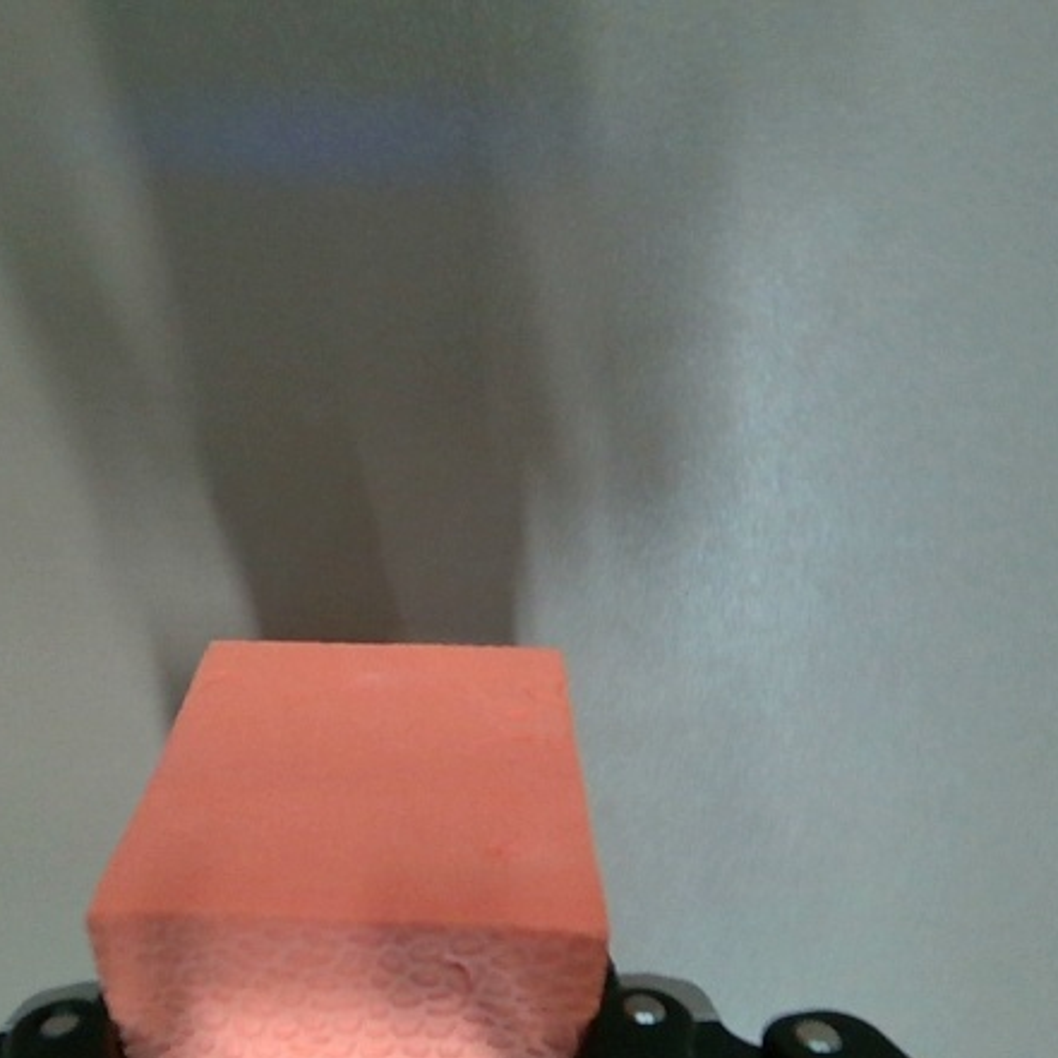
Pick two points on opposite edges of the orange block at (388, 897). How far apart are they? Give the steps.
Real size ≈ 5.6 cm
Edges: (94, 897), (600, 897)
Apparent size = 600 - 94 = 506 px
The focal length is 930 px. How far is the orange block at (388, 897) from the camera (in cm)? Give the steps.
Distance from the camera = focal length * real size / apparent size = 930 * 5.6 / 506 = 10.3 cm
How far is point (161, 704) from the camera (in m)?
0.239
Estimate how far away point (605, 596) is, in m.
0.209
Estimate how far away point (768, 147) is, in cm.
16.7
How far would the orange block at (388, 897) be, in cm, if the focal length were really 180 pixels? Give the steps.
Distance from the camera = focal length * real size / apparent size = 180 * 5.6 / 506 = 2.0 cm
